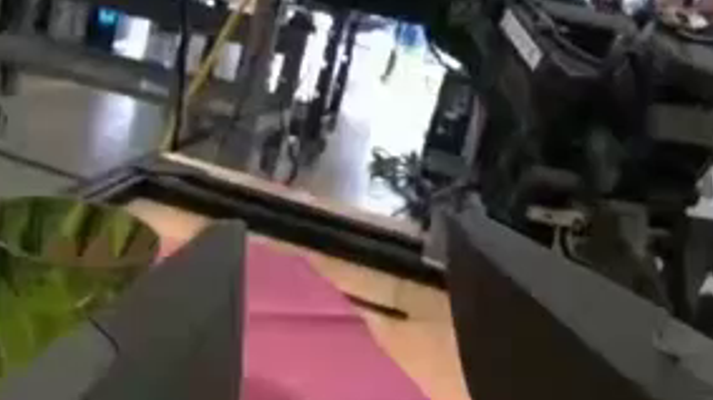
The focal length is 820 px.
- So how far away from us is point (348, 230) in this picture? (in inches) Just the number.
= 32.5
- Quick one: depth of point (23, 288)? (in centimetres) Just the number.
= 33.6
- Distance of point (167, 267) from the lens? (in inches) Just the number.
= 3.4
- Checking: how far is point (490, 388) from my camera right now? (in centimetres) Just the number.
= 9.3
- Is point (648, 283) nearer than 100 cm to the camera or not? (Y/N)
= Y
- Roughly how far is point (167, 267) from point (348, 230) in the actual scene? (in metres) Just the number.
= 0.740
